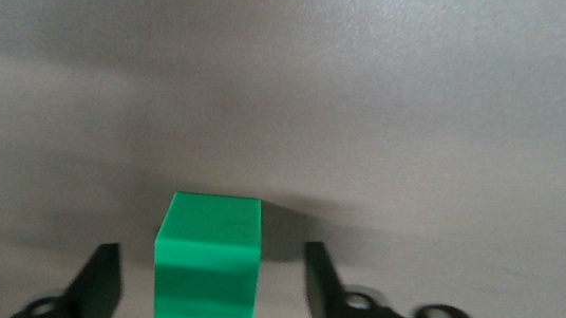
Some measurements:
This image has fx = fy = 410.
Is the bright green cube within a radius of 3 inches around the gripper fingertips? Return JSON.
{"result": true}
